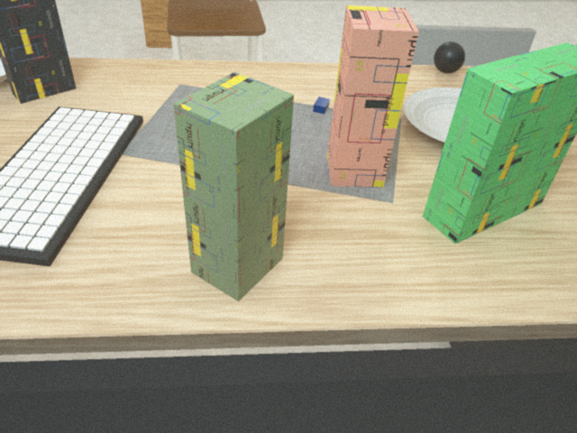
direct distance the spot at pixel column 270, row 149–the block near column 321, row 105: 394mm.
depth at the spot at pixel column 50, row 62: 778mm.
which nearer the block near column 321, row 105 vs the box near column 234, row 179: The box.
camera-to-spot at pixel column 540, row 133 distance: 546mm.
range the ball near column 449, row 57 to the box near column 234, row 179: 653mm.
